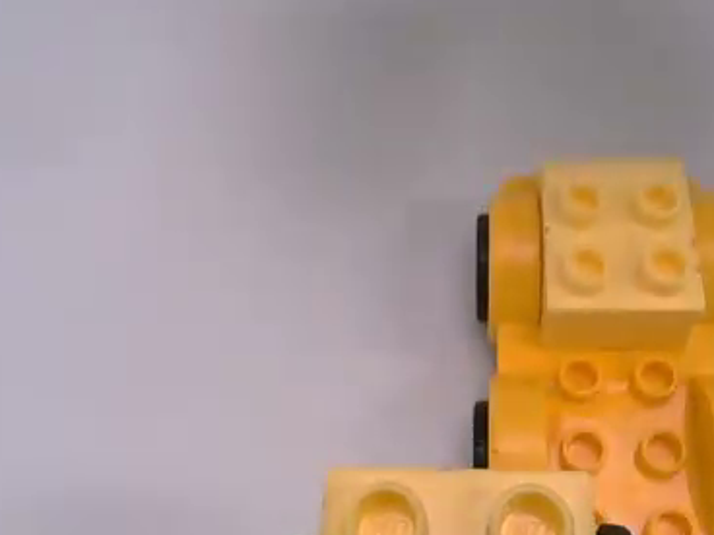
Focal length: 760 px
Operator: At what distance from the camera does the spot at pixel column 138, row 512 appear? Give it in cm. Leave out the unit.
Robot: 18.0
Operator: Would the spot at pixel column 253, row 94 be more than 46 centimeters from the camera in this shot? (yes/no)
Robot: No.
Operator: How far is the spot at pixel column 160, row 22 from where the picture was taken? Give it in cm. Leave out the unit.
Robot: 26.2
